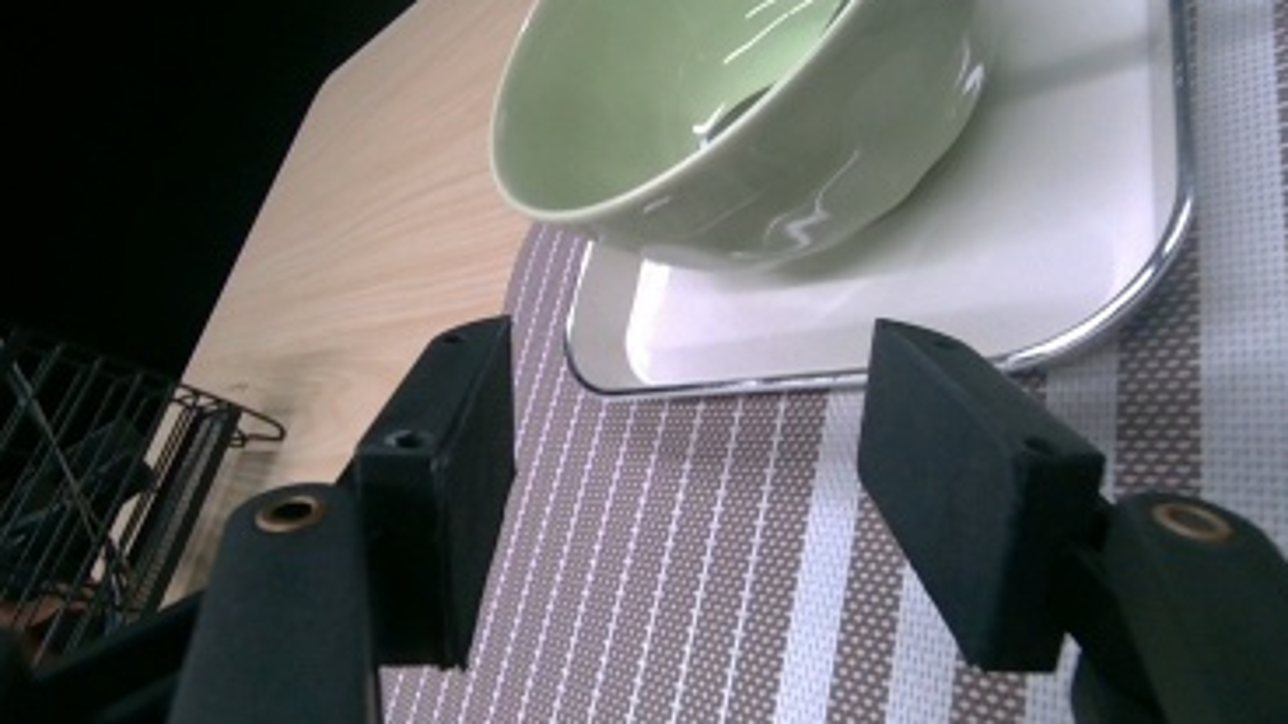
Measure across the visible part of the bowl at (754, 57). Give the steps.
Actual span ≈ 11.5 cm
Opposite edges: (502, 83), (981, 83)
Apparent span = 981 - 502 = 479 px
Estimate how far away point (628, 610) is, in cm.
18.6
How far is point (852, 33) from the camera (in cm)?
11.7
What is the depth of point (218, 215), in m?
1.222
